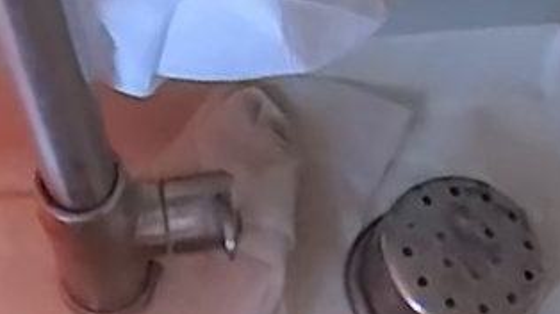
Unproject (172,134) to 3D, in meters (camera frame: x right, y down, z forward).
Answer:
(-0.044, -0.009, 0.423)

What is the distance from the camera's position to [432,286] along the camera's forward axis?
0.37 meters

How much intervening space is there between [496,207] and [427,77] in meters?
0.08

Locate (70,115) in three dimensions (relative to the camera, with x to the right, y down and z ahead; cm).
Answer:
(-5.8, -1.2, 28.7)

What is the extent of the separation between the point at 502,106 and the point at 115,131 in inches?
6.69

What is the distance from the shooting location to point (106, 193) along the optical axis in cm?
34.0

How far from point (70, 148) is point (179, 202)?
0.08 meters

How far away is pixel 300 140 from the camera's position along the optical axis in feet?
1.43

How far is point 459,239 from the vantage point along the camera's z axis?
1.264 ft

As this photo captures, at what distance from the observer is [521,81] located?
0.45 meters

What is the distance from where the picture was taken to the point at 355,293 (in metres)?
0.41

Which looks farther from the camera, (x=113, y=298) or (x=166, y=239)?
(x=113, y=298)

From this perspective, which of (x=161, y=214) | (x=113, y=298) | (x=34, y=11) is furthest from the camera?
(x=113, y=298)

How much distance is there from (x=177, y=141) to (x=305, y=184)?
0.186 ft

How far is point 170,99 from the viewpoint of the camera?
0.42 metres

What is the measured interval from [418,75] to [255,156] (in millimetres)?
80

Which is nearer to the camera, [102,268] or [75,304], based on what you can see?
[102,268]

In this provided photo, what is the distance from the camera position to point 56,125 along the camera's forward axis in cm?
28.9

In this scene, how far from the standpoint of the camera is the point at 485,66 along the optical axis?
0.45m

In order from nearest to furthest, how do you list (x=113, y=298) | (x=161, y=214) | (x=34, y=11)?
1. (x=34, y=11)
2. (x=161, y=214)
3. (x=113, y=298)

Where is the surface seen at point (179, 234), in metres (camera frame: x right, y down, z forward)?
(-0.037, 0.028, 0.374)

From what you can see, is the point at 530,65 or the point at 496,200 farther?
the point at 530,65
